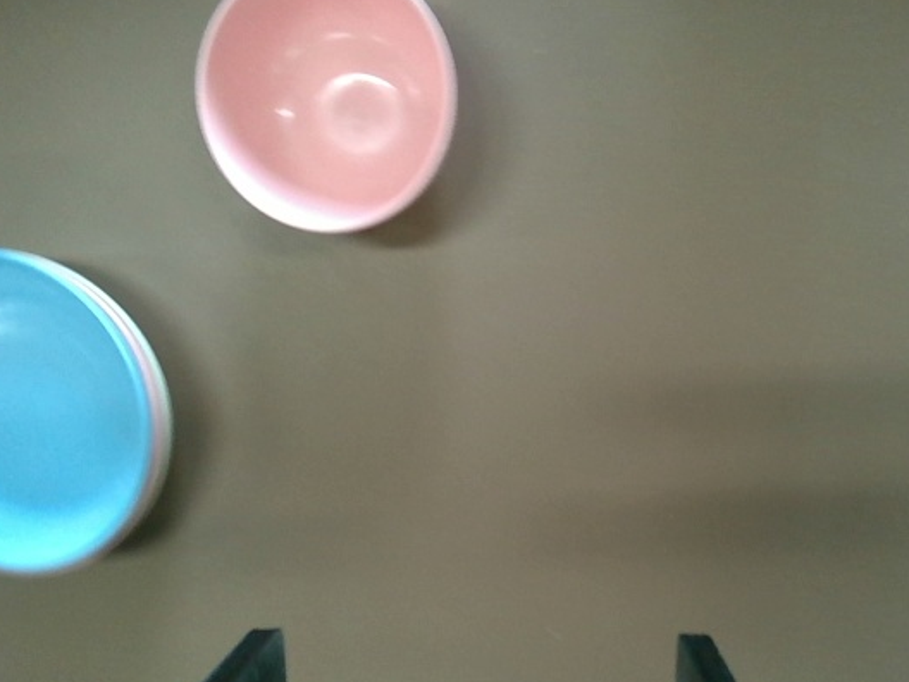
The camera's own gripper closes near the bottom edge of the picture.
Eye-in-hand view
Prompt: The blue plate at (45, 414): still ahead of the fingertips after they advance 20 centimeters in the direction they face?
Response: yep

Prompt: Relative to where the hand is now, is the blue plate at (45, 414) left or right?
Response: My answer: left.

